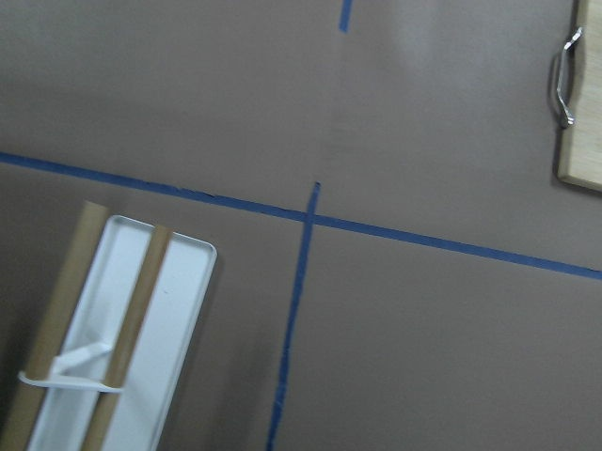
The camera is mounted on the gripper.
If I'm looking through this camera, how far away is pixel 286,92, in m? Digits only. 0.458
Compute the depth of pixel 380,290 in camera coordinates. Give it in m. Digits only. 0.440
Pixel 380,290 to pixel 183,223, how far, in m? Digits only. 0.208
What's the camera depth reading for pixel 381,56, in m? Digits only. 0.472
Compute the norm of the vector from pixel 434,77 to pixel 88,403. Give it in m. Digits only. 0.476
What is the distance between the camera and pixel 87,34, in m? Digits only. 0.449
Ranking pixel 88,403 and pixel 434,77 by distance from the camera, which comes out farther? pixel 434,77
